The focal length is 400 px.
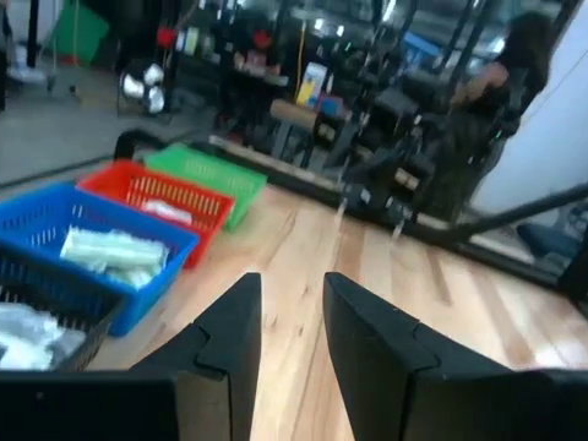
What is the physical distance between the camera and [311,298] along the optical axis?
1.492 ft

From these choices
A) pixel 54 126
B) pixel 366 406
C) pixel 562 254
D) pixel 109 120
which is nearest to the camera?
pixel 366 406

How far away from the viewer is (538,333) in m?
0.564

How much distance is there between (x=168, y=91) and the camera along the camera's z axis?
3919 mm

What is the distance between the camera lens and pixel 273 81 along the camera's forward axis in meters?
3.768

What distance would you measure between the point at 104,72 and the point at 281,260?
4.749 m

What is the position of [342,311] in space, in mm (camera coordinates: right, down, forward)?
(11, 20, 90)

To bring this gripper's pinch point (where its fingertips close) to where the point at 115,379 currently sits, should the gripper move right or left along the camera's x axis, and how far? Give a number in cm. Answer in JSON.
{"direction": "left", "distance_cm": 1.6}

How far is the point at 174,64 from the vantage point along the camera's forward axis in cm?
403.7

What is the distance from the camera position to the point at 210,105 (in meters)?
4.091

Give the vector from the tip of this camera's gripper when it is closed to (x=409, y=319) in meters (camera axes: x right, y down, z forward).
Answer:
(0.022, -0.001, -0.030)

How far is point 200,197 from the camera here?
49.5 centimetres

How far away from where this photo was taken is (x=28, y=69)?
358.6cm

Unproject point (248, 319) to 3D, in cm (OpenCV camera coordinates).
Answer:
(-0.9, 1.9, 7.6)

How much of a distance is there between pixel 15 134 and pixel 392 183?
3.174m

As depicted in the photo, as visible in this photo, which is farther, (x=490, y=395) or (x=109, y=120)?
(x=109, y=120)

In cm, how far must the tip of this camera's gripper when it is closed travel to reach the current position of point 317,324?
31.6

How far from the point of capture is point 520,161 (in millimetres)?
3568

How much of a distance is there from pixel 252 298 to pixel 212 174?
55.3cm

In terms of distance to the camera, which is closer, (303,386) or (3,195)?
(303,386)

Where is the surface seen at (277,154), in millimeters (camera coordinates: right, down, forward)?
(-91, -341, 2080)

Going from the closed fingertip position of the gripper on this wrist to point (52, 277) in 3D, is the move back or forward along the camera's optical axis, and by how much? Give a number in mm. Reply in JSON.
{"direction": "forward", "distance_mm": 160}

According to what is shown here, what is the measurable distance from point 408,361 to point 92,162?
10.208 feet

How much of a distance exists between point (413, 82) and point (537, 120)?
346.5 centimetres

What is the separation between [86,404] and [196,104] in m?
4.381

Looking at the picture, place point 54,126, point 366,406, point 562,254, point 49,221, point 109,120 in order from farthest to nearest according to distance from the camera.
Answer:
point 109,120, point 54,126, point 562,254, point 49,221, point 366,406

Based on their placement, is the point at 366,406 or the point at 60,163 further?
the point at 60,163
